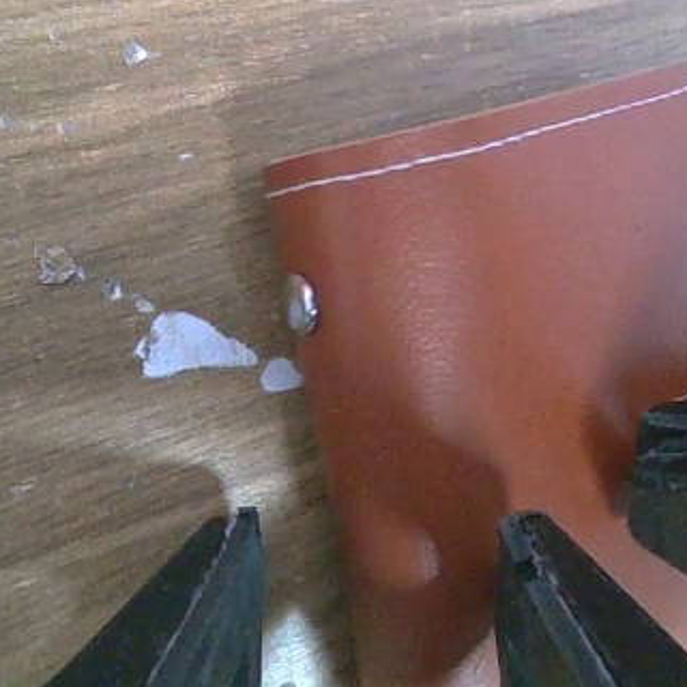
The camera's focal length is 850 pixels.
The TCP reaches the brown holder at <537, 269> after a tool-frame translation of 19 mm to the right, 29 mm up and 17 mm forward.
